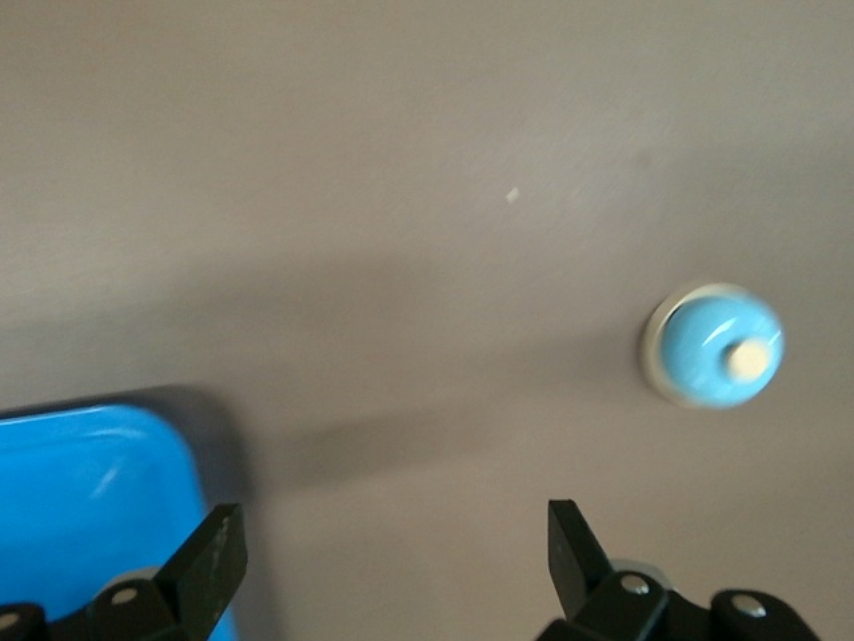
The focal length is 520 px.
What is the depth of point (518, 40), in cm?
25.7
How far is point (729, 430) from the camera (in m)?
0.296
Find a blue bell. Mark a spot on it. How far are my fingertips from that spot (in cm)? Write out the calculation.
Where the fingertips would meet: at (396, 510), depth ≈ 16.4 cm
Blue bell: at (713, 346), depth ≈ 24.8 cm
Ahead = object depth - fingertip depth = 24.8 - 16.4 = 8.4 cm
Right of the fingertips ≈ 14.8 cm
Down from the fingertips ≈ -4.8 cm
Total distance = sqrt(ahead^2 + right^2 + down^2) = sqrt(8.4^2 + 14.8^2 + (-4.8)^2) = 17.7 cm
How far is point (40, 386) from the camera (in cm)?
27.6
